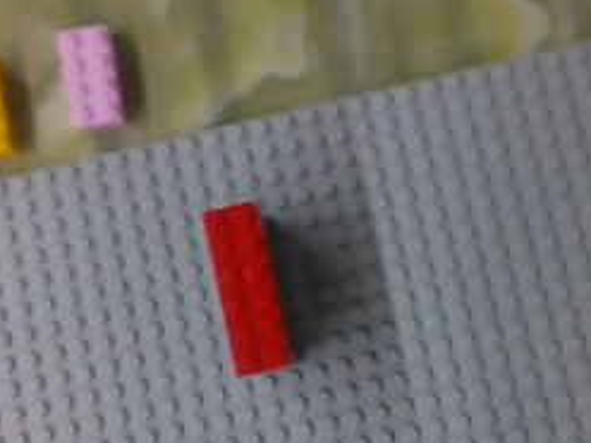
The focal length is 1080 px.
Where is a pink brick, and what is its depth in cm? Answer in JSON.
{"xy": [89, 63], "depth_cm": 34.2}
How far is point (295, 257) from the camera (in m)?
0.338
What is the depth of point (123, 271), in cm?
34.1
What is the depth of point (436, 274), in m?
0.335
